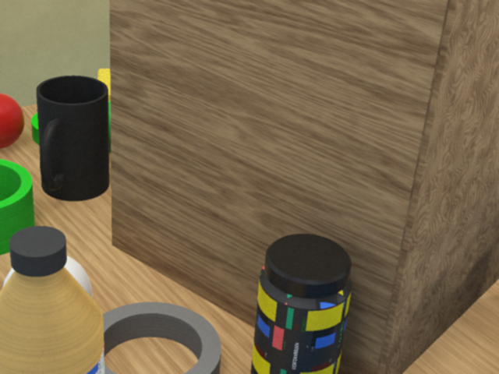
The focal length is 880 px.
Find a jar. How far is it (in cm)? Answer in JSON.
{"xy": [302, 306], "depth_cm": 57.4}
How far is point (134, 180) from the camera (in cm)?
74.5
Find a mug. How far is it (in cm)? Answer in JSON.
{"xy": [73, 137], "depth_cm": 82.3}
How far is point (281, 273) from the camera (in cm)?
57.3
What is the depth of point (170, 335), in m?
0.693
